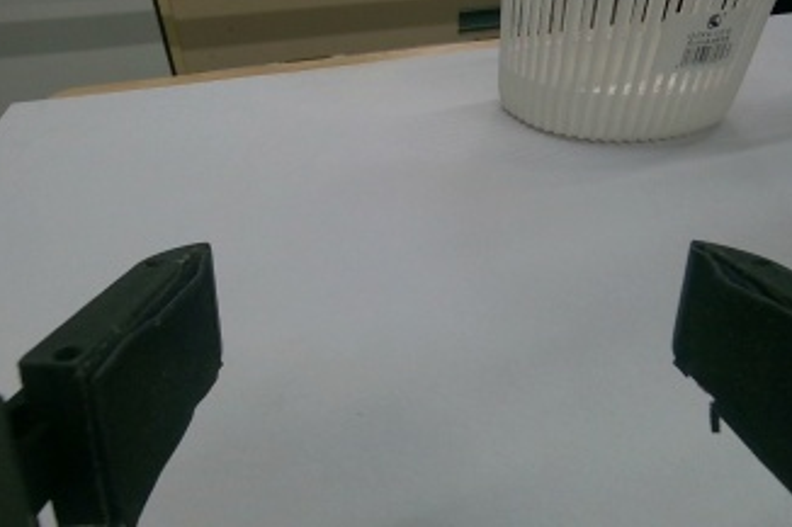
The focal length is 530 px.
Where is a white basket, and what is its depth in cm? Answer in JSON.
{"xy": [635, 47], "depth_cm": 27.1}
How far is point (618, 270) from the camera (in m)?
0.213
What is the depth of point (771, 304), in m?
0.074
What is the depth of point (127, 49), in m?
1.263
